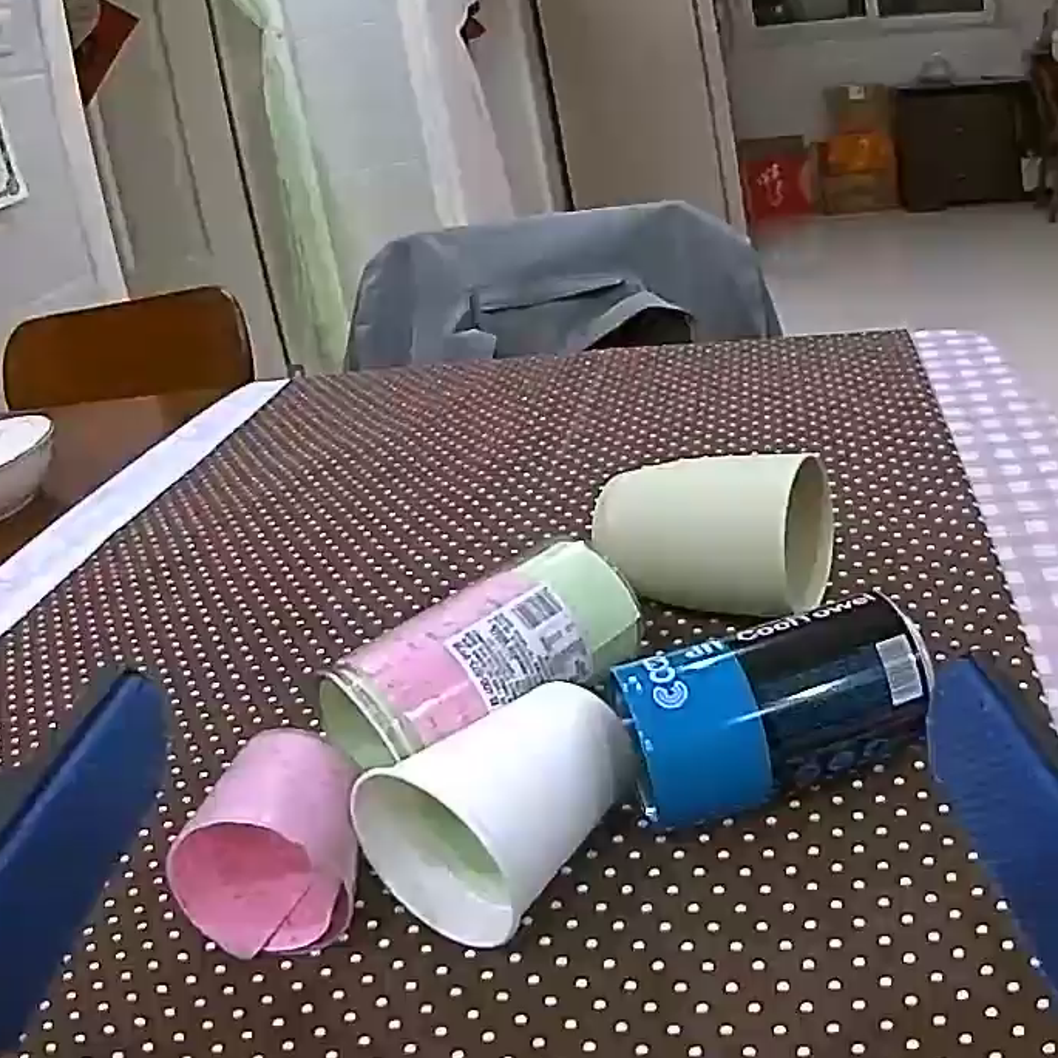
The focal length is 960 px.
The plain pale green cup at pixel (726, 535) — real length (centimetres)?
Answer:
12.4 cm
Depth estimate for the pink paper cup at pixel (263, 856), please. Use centimetres.
Answer:
29.5 cm
Before I do anything, I need to know how wide the plain pale green cup at pixel (726, 535) is. Use centimetres.
Answer:
7.2 cm
